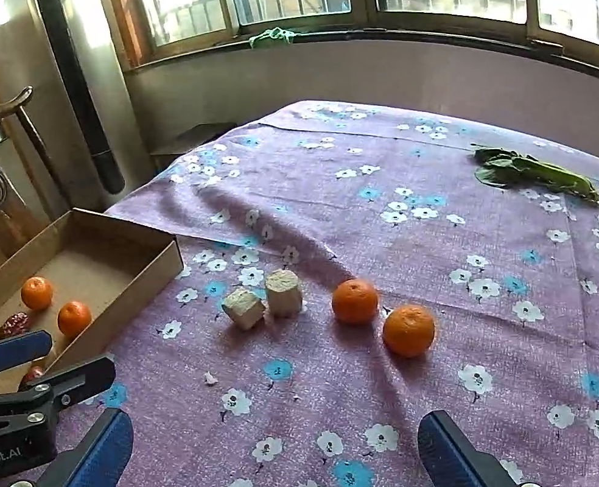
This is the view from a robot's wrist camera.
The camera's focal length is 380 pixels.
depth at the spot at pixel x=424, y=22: 115.0 centimeters
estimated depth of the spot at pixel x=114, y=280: 35.4 centimeters
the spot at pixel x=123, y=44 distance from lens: 176.2 centimeters
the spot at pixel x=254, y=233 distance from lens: 38.8 centimeters
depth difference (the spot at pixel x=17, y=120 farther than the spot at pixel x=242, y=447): 130.2 centimeters
